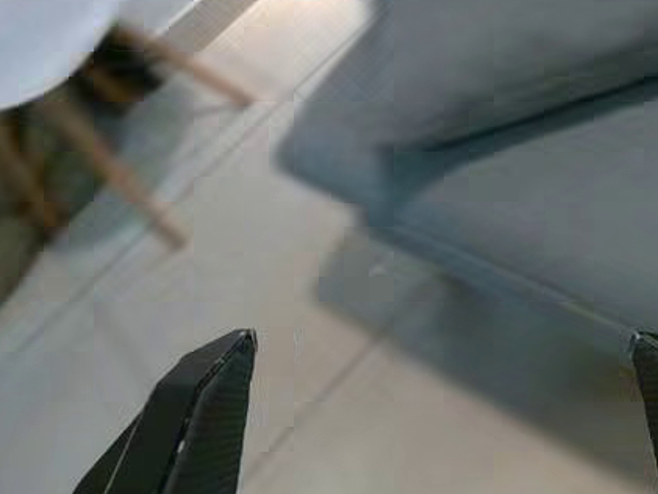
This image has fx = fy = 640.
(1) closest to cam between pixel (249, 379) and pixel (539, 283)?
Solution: pixel (249, 379)
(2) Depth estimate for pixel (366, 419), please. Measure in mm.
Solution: 916 mm
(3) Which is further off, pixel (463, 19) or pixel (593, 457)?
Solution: pixel (593, 457)
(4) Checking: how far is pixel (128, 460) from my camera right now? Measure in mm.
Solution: 77 mm
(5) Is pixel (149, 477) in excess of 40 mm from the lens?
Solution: yep
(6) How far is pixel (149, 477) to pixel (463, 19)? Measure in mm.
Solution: 499 mm
